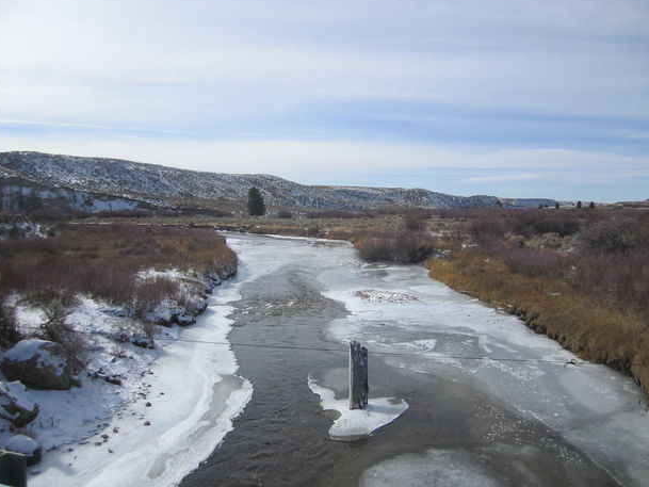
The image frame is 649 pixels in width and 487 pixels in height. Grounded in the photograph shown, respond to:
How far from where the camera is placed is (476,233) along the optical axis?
33.2 meters

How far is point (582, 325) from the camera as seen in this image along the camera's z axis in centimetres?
1284

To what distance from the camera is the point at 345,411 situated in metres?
9.02

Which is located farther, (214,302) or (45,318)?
(214,302)

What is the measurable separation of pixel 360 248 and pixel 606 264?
58.1ft

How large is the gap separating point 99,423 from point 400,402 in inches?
212

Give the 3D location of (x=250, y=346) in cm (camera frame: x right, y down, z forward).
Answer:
(-196, 275, 1293)

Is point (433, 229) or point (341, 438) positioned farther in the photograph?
point (433, 229)

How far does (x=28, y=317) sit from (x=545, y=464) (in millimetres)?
10232

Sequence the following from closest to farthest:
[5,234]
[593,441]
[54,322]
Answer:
[593,441]
[54,322]
[5,234]

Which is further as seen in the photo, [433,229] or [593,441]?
[433,229]

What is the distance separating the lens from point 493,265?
2210 centimetres

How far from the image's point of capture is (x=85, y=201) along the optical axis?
6730cm

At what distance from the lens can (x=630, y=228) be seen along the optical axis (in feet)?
73.8

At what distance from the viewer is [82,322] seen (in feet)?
36.6

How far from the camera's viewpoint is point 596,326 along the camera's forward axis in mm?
12421

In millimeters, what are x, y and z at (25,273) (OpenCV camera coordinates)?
(-8258, 824, 13396)

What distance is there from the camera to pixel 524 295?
16.9 meters

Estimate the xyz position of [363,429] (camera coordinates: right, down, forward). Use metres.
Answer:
(0.68, 3.22, 8.38)

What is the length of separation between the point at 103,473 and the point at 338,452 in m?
3.40

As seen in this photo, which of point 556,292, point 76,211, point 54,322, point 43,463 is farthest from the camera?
point 76,211

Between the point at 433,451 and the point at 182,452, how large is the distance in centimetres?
394

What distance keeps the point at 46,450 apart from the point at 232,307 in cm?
1057
